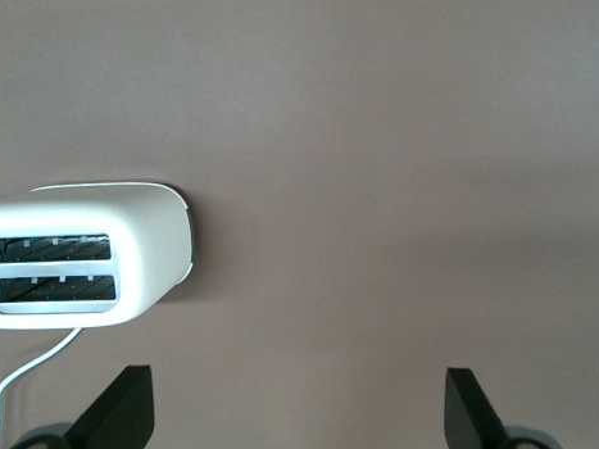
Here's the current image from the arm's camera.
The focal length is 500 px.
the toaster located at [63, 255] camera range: 54.0 cm
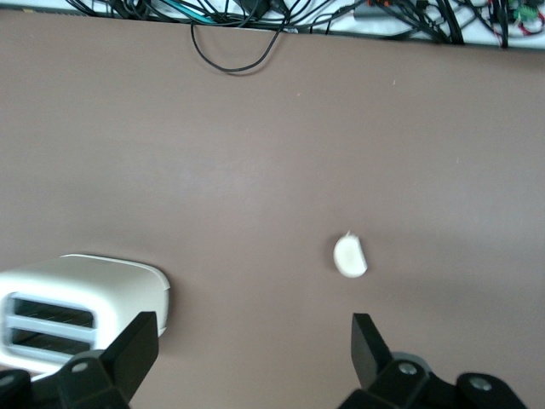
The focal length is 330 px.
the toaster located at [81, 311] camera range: 46.9 cm
